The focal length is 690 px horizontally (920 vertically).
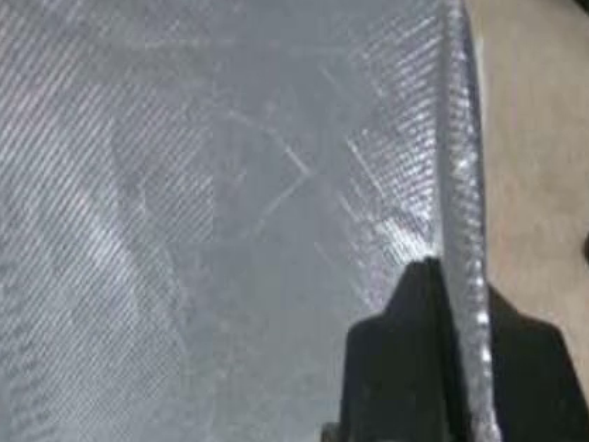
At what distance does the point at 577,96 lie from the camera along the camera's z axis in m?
0.641

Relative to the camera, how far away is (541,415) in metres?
0.099

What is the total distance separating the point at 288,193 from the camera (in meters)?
0.187

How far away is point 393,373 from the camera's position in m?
0.111

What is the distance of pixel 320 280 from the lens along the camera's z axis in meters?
0.191

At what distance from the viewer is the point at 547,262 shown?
480 millimetres

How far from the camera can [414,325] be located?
121 mm

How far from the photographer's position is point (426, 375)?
0.110 metres
